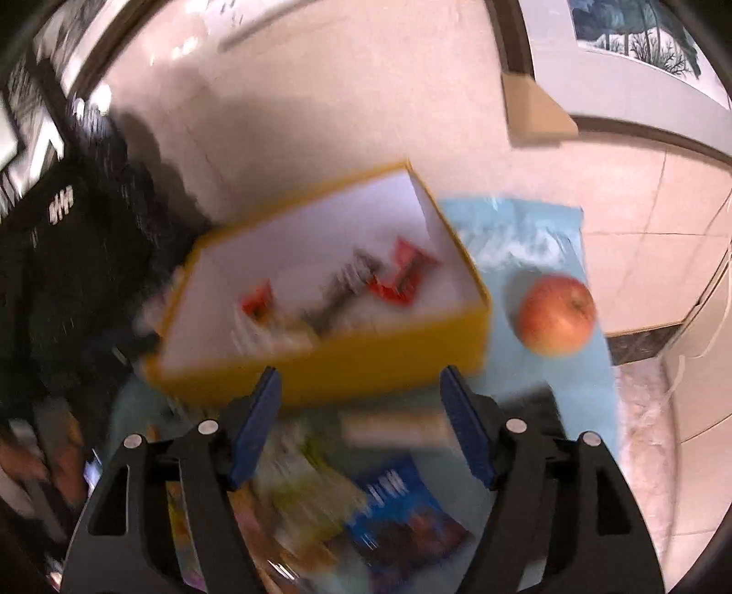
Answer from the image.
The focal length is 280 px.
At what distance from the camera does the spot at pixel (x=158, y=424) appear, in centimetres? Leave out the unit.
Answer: 31.9
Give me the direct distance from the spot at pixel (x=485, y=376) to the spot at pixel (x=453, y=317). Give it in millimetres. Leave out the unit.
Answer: 119
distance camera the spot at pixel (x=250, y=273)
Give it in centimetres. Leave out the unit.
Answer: 41.8
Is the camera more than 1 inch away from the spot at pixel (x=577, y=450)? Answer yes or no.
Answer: Yes
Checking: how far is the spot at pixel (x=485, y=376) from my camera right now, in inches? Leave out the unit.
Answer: 9.5
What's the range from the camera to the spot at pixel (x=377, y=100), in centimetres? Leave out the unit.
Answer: 29.7
